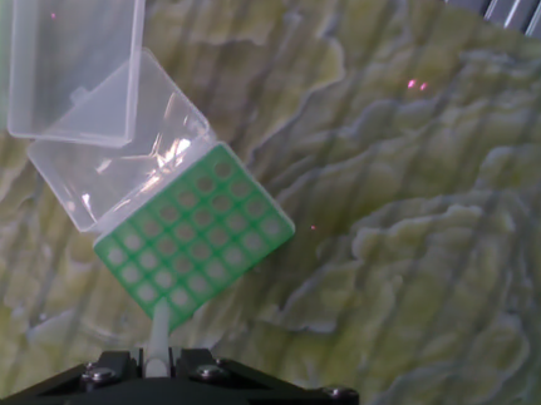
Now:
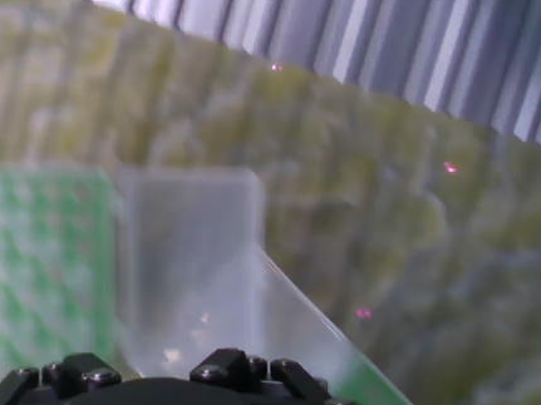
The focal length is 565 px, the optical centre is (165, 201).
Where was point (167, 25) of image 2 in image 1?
out of view
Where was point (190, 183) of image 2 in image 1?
out of view
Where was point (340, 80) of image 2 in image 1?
out of view
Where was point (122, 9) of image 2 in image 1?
out of view
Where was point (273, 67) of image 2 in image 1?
out of view
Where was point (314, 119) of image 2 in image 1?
out of view
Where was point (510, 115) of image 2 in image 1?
out of view
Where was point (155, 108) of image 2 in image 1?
out of view
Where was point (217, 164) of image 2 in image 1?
out of view
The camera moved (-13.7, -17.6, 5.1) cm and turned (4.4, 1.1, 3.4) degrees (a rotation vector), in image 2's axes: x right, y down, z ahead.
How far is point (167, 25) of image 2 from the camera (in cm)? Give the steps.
Match in image 1: out of view, so can't triangulate
Depth ≈ 46.1 cm
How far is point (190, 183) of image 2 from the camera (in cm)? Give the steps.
Match in image 1: out of view, so can't triangulate
Depth ≈ 46.1 cm
